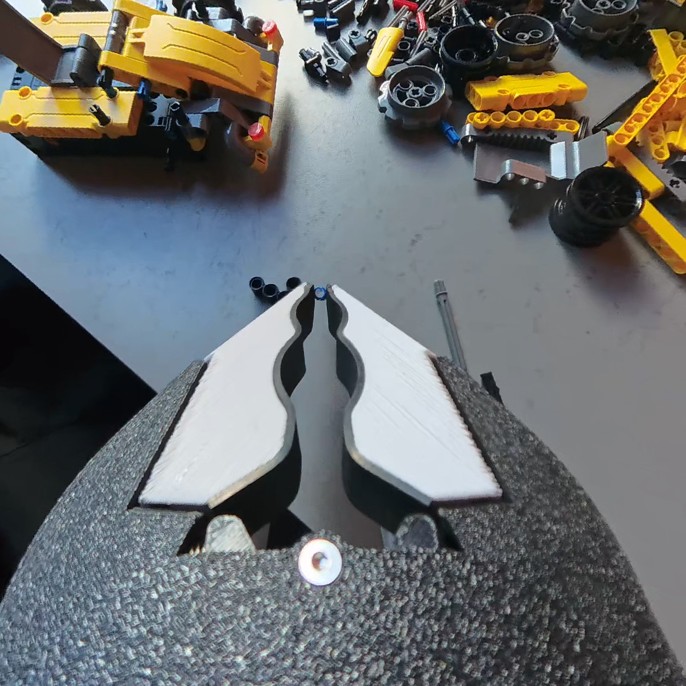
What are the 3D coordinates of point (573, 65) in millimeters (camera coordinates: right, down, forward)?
(131, -159, 212)

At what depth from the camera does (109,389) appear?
0.304 meters

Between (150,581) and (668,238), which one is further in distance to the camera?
(668,238)

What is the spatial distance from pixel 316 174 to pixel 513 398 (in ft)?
0.490

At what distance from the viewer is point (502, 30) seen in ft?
0.666

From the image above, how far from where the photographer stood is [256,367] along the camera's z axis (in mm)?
92

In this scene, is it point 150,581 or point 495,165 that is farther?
point 495,165

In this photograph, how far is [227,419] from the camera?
0.257ft

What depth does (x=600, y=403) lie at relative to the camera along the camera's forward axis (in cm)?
16.3

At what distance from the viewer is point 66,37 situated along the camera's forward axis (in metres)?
0.181

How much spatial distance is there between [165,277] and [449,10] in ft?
0.769

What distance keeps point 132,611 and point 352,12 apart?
307 mm

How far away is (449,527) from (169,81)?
208 mm

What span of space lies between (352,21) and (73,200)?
204mm

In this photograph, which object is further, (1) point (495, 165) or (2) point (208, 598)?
(1) point (495, 165)

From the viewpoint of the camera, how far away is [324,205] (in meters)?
0.192

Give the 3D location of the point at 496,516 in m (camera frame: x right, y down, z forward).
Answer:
(0.025, 0.029, 0.065)

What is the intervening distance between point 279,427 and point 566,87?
0.753 ft

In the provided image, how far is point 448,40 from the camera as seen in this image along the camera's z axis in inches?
7.76

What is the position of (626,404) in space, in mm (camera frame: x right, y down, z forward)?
(118, 25, 163)

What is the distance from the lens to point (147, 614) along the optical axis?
47mm
